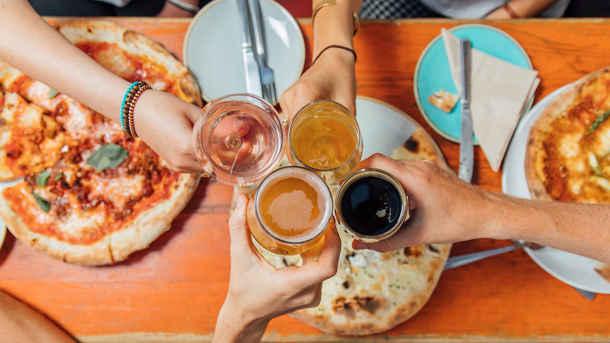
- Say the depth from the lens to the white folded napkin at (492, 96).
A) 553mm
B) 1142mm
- A) 553mm
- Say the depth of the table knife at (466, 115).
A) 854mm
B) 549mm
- B) 549mm
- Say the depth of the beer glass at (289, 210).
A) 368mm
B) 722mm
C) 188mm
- A) 368mm
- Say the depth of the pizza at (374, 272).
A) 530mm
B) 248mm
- A) 530mm
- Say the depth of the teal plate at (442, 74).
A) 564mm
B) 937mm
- A) 564mm
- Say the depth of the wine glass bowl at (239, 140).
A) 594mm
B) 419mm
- B) 419mm
